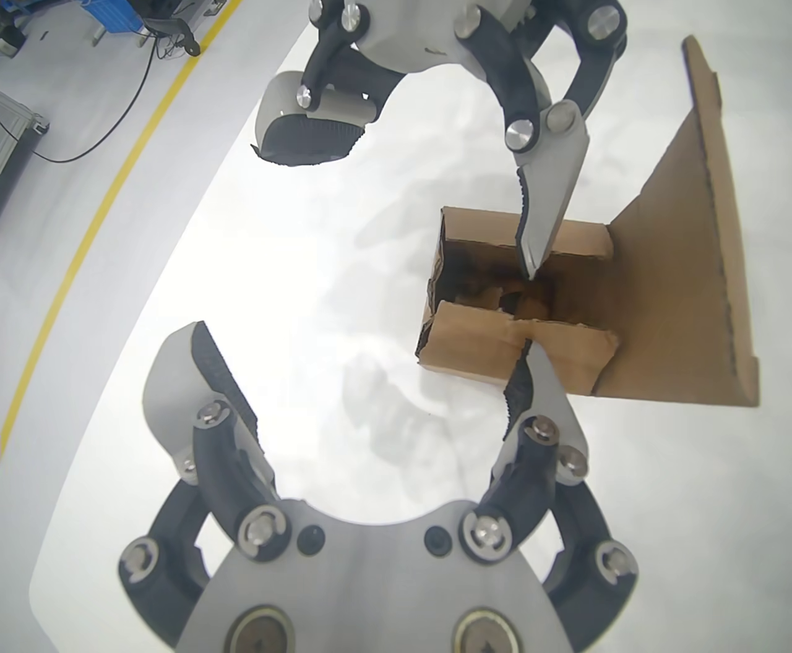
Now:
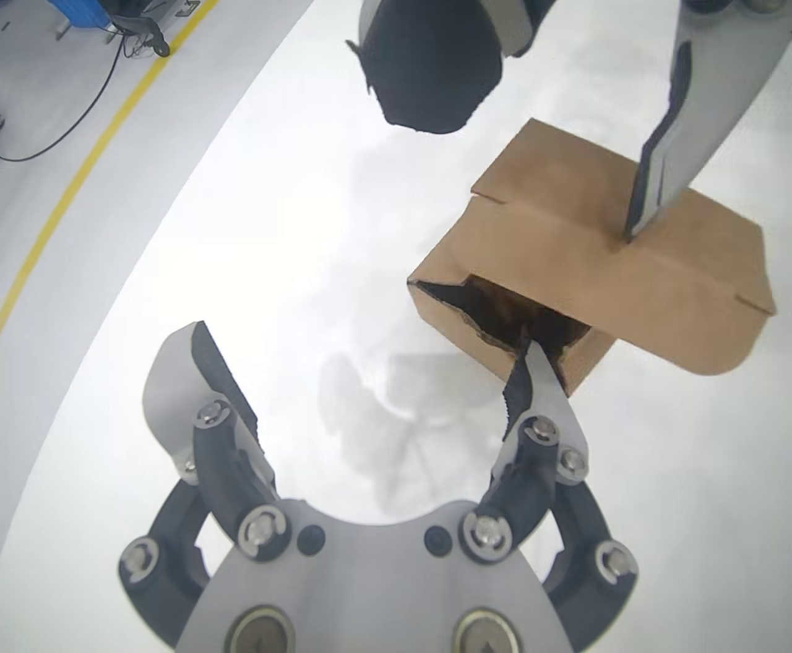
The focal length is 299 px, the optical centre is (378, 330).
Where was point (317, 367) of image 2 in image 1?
[340, 308]
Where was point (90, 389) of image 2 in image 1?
[146, 336]
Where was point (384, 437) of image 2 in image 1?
[399, 367]
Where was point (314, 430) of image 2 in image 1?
[337, 362]
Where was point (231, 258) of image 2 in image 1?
[264, 219]
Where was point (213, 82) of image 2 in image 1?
[242, 78]
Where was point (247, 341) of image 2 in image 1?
[280, 289]
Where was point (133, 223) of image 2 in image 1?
[173, 215]
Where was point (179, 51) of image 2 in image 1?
[208, 49]
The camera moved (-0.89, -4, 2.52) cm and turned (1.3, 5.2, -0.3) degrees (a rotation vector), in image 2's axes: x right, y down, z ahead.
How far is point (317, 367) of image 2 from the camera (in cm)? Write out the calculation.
In image 1: (340, 308)
Lens distortion: small
With the camera's turn undone = (340, 308) rotated by (-1.3, -5.2, 0.3) degrees = (312, 314)
Parallax in y = 314 - 367 = -53 px
Pixels from centre = 314 - 330 = -16 px
Depth = (focal length * move down - pixels from centre * move ahead) / parallax = (299 * (-4) - (-16) * 2.52) / (-53) = (-1196 - (-40.32)) / (-53) = -1155.68 / (-53) = 21.8 cm
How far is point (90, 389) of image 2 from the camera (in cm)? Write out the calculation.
In image 1: (146, 336)
Lens distortion: too large to triangulate
Estimated depth: about 24.8 cm
